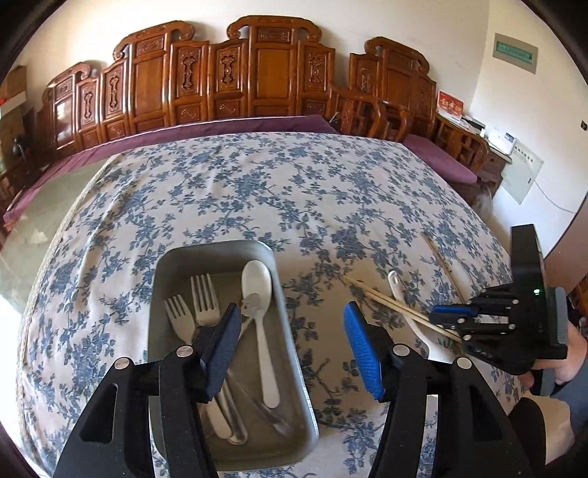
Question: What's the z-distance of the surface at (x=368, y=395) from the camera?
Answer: 18.2cm

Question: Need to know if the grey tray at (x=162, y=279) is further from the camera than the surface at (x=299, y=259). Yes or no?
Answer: No

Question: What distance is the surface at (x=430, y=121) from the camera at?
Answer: 121.1cm

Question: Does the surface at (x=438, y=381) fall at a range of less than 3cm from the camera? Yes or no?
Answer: No

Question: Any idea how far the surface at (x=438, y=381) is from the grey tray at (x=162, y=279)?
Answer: 23.4cm

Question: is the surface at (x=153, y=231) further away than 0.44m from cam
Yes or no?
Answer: No

